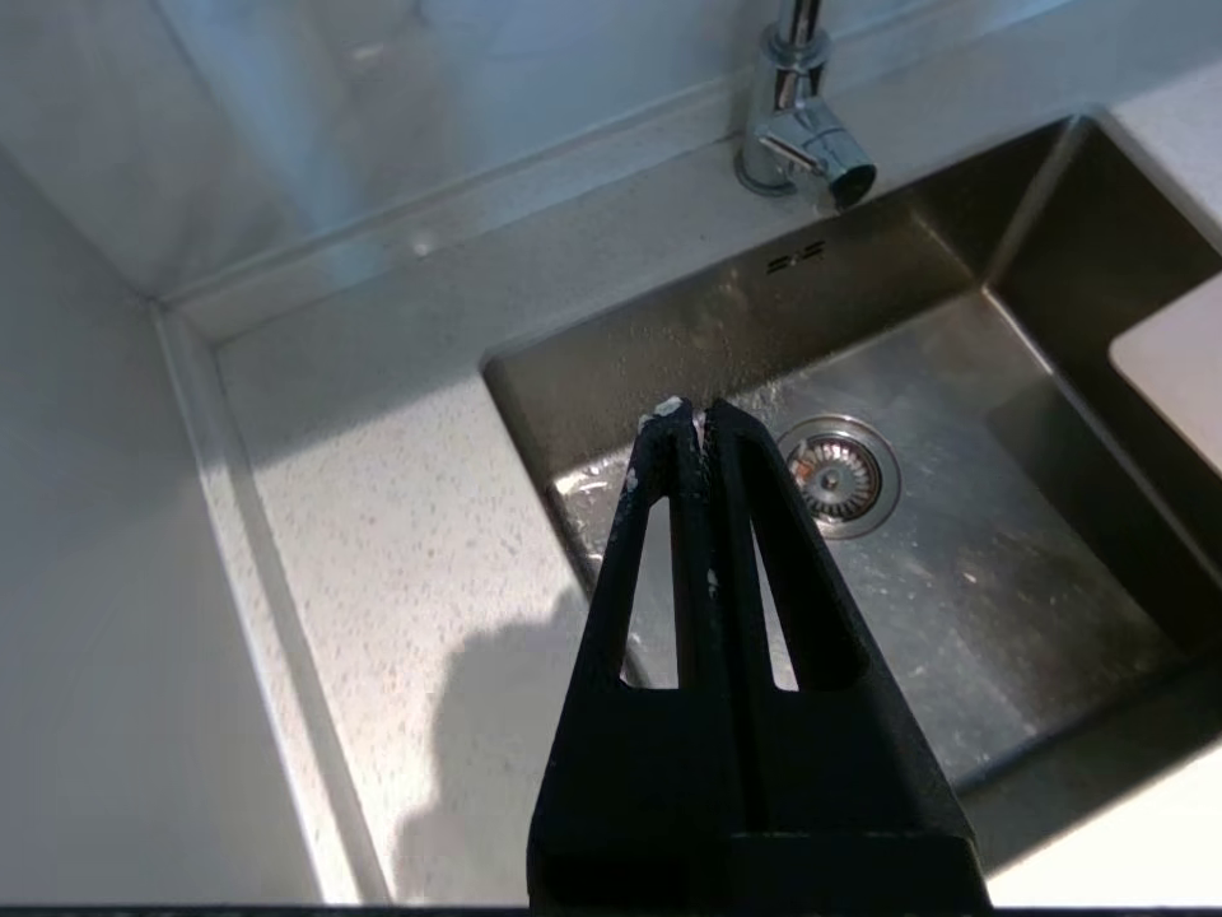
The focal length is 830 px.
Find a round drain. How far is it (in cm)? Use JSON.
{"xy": [839, 456], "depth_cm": 77.0}
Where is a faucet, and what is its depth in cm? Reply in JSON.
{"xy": [794, 142], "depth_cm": 55.6}
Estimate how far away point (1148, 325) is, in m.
0.556
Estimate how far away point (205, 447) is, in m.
0.476
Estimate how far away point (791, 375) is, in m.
0.785
